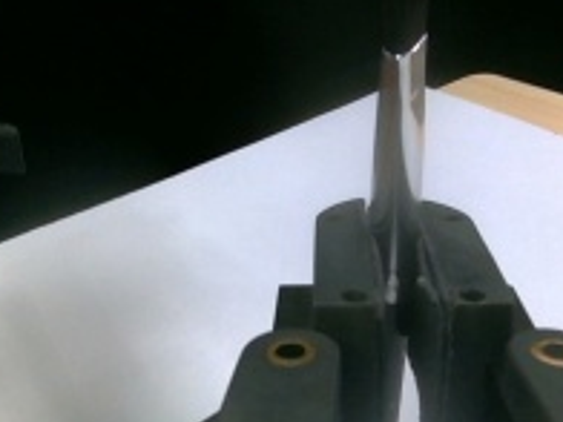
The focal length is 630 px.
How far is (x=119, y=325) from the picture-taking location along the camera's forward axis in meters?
0.38

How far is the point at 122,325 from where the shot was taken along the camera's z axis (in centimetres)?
38.3

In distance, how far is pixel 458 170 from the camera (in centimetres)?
44.8

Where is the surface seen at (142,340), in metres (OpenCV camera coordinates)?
(-0.079, 0.074, 0.366)

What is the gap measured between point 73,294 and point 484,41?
961 millimetres

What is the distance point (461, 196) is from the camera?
1.373 feet

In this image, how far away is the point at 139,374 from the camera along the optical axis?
0.34 meters

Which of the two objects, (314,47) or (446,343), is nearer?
(446,343)

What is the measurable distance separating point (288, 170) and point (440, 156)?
0.12 metres

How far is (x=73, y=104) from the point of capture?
84.1cm

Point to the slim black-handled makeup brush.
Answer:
(397, 87)

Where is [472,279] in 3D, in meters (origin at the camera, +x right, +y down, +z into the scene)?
(0.025, 0.009, 0.078)

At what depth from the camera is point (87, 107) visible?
33.55 inches

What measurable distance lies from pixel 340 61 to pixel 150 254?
64.6 cm

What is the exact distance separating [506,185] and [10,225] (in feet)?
2.25

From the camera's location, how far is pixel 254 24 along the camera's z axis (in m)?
0.92

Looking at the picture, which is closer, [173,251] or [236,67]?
[173,251]

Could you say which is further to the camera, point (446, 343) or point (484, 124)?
point (484, 124)
